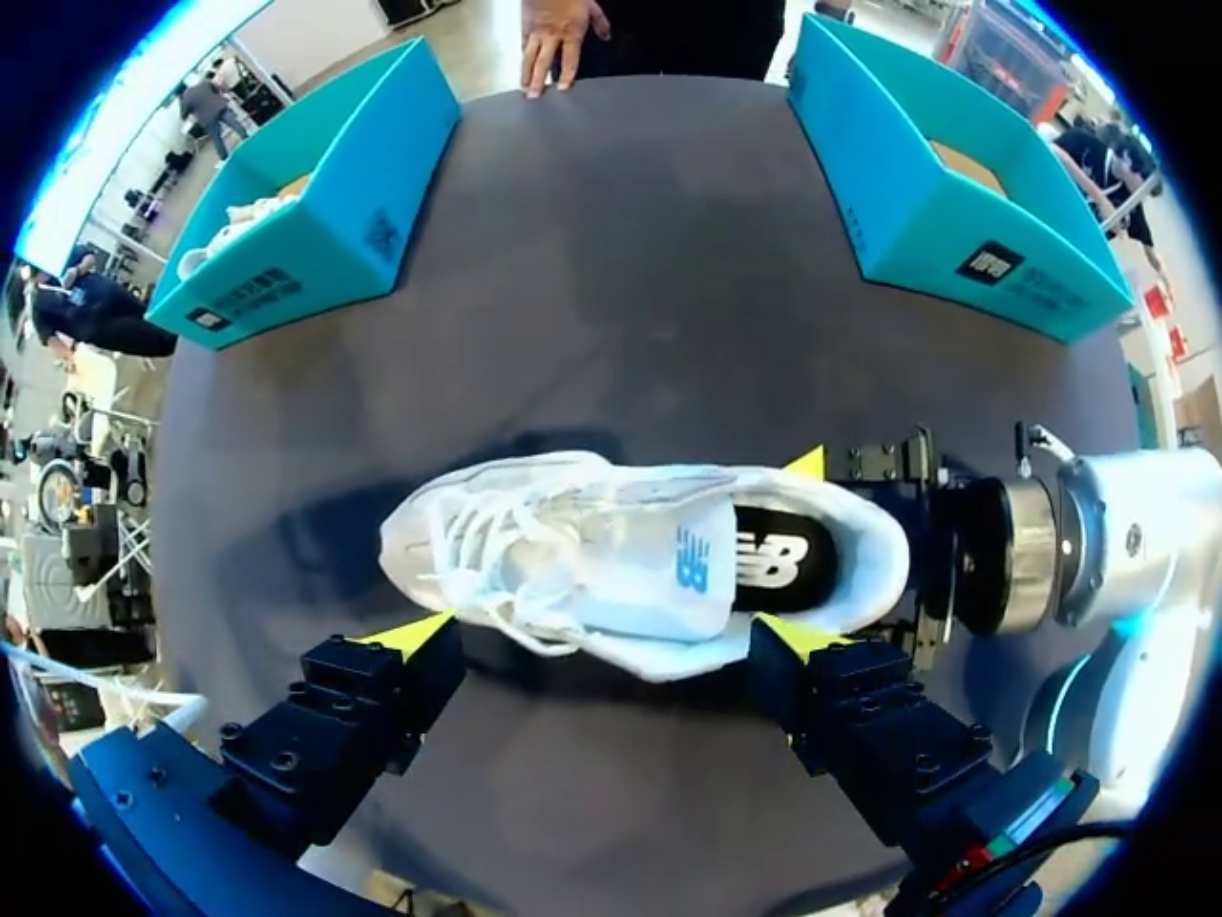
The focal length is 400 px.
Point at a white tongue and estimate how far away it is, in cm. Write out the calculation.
Position in the image: (652, 574)
Edge pixels: (628, 506), (647, 637)
Span in the image = sqrt((647 - 628)**2 + (637 - 506)**2) = 132 px
True span ~ 5.6 cm
Depth = focal length * true span / span in the image = 400 * 5.6 / 132 = 17.0 cm
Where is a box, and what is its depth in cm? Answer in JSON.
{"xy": [333, 258], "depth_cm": 23.9}
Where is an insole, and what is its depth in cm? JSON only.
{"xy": [787, 549], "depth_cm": 20.6}
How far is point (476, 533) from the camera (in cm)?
18.2
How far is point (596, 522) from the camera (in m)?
0.171
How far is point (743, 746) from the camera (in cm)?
22.8
